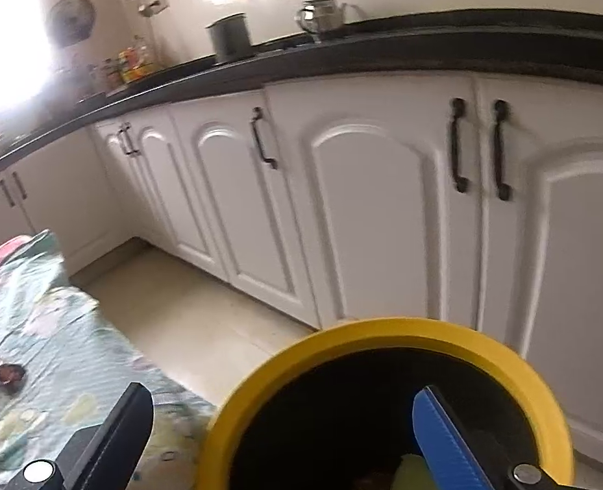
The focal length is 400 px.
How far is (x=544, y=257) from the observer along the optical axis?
0.460 metres

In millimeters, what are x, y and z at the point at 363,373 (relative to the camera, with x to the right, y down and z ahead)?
(59, 121, 361)

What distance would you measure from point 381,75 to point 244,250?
673 millimetres

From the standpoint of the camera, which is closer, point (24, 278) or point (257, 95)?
point (24, 278)

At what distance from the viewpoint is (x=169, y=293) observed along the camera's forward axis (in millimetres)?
1482

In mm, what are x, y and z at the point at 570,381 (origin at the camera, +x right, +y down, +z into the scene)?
(428, 200, 494)

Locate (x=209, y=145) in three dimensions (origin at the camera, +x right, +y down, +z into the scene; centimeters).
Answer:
(-21.7, -24.4, 92.6)

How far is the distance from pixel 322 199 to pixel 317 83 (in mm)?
223

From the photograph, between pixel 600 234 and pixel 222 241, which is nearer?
pixel 600 234

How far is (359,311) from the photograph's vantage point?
83.1 centimetres

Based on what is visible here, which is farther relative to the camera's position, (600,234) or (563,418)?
(600,234)

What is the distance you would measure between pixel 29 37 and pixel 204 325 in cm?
191.3

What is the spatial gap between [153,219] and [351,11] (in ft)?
3.465

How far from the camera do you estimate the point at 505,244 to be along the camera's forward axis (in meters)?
0.499

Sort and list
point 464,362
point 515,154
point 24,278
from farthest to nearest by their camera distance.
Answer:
point 24,278 → point 515,154 → point 464,362

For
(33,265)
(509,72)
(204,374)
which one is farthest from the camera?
(204,374)

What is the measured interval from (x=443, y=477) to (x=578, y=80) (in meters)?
0.424

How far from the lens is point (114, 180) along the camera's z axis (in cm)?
162.8

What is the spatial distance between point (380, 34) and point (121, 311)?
1.380 m

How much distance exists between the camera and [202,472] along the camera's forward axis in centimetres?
24.7

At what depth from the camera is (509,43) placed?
0.348 meters

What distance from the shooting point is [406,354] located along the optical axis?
13.65 inches

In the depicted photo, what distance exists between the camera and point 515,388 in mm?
268
